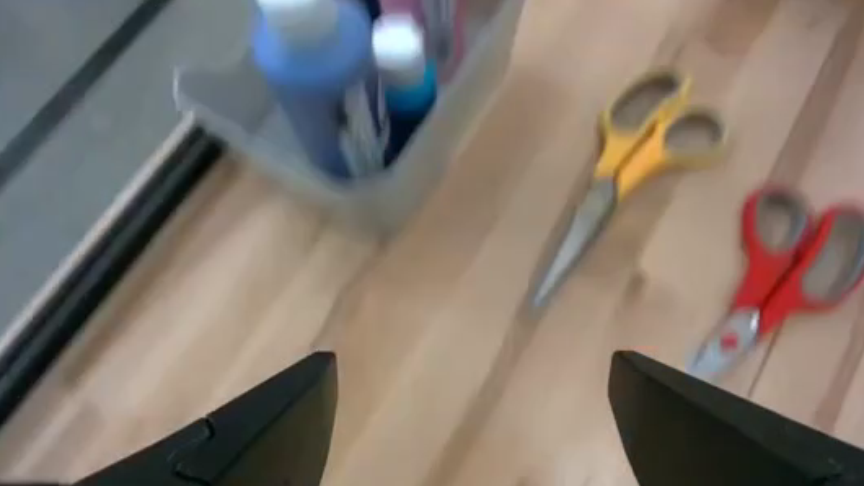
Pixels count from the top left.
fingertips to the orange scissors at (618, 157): 27.3 cm
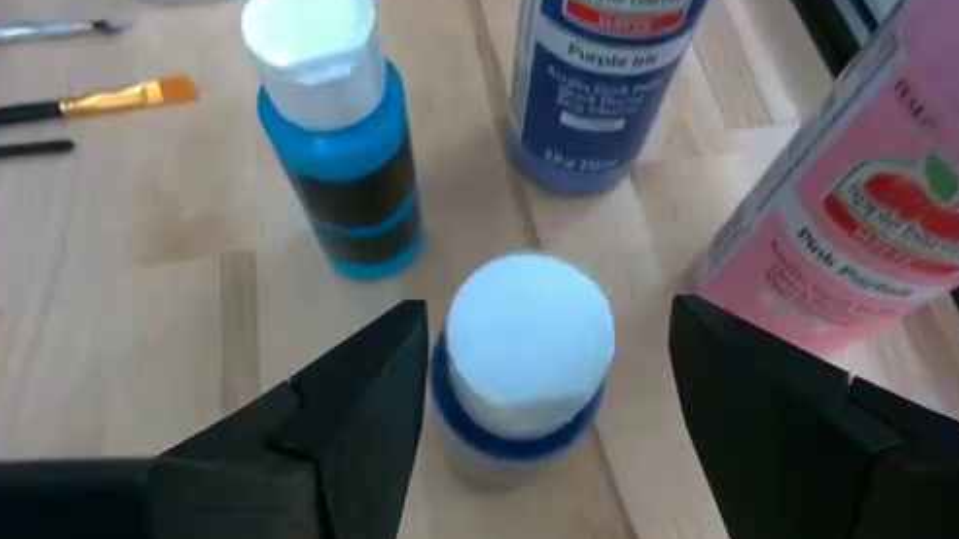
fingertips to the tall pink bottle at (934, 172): 6.8 cm
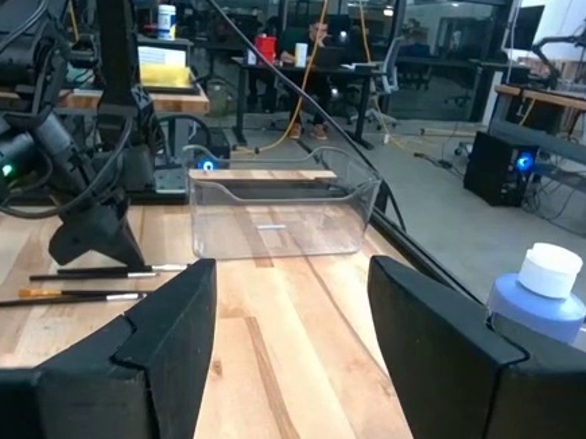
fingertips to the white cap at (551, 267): 20.4 cm
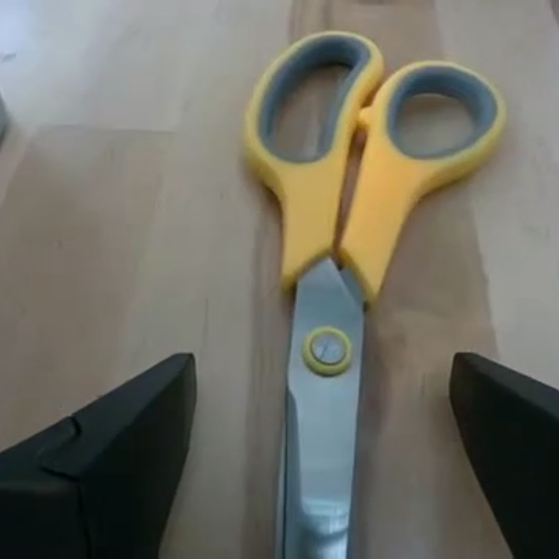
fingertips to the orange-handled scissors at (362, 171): 5.2 cm
